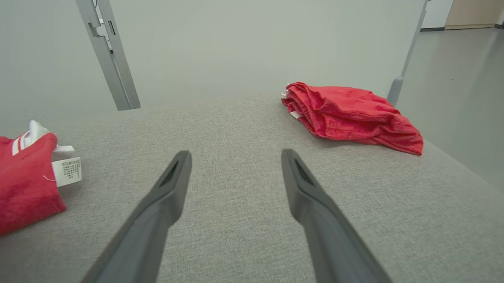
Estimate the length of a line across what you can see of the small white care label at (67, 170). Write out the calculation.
Physical span ≈ 2.8 cm
Edges: (65, 159), (70, 184)
Span in pixels = √((70 − 65)² + (184 − 159)²) = 25 px
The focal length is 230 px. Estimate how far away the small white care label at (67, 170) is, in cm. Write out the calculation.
Distance from the camera = focal length × physical span / span in pixels = 230 × 2.8 / 25 = 25.8 cm
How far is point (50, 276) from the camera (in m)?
0.18
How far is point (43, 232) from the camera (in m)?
0.21
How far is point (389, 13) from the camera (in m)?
0.72
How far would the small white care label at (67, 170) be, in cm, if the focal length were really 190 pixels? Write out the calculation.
Distance from the camera = focal length × physical span / span in pixels = 190 × 2.8 / 25 = 21.3 cm
